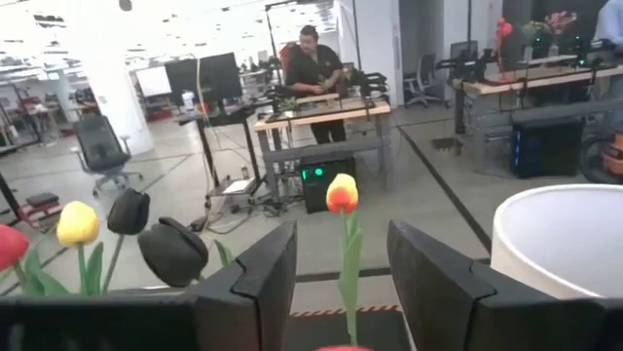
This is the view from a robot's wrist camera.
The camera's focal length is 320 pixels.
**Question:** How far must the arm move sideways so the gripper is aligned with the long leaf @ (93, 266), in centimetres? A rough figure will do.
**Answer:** Just about 23 centimetres left.

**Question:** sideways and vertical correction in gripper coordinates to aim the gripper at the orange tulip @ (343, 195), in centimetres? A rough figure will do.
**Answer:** Shift 2 centimetres right and 8 centimetres down.

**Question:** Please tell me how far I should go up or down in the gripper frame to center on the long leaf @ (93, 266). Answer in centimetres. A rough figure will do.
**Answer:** The up/down move of the end effector in its own frame that lines it up with the long leaf @ (93, 266) is 14 centimetres down.

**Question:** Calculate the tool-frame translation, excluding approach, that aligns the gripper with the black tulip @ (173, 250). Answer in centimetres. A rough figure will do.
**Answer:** The gripper should go 10 centimetres left and 6 centimetres down.

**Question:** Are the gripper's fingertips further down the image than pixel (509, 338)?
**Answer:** No.

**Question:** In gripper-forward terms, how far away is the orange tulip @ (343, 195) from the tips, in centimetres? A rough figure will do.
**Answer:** The orange tulip @ (343, 195): 20 centimetres.

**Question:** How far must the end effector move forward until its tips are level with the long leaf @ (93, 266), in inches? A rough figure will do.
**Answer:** Estimated 6 inches.

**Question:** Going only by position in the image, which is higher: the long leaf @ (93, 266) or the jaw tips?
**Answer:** The jaw tips are higher in the image.

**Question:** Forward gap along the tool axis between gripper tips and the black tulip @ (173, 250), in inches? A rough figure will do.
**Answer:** 3 inches more.

